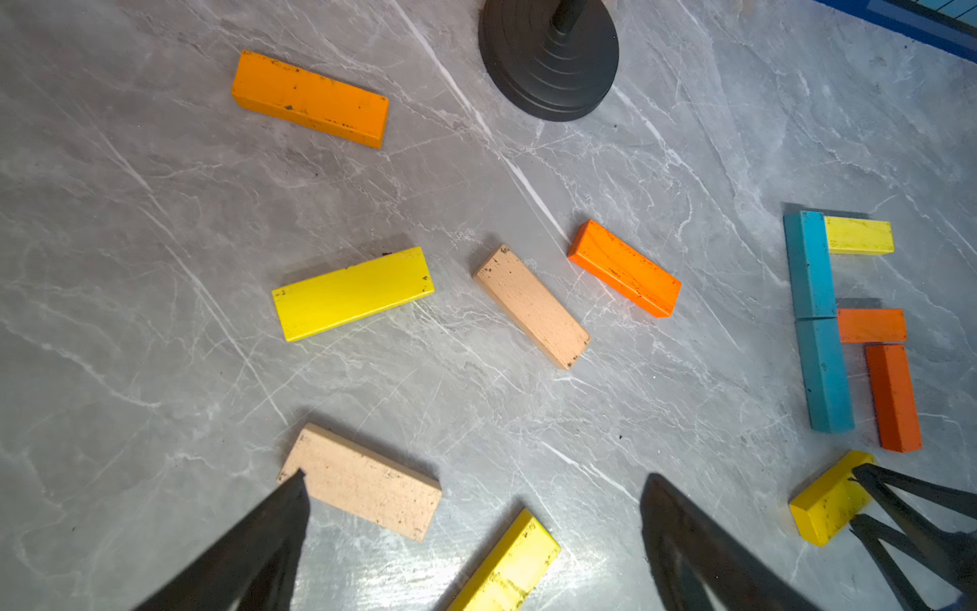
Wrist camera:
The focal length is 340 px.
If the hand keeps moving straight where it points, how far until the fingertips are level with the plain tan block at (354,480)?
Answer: 6.8cm.
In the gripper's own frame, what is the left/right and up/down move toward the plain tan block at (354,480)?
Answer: Left by 7.0cm, down by 8.5cm.
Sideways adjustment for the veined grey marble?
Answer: Left by 17.5cm.
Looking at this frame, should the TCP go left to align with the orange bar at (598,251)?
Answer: No.
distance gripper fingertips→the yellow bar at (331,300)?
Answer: 14.6cm.
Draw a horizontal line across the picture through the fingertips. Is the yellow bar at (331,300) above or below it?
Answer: Above.
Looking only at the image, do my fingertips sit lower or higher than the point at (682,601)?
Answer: Higher.
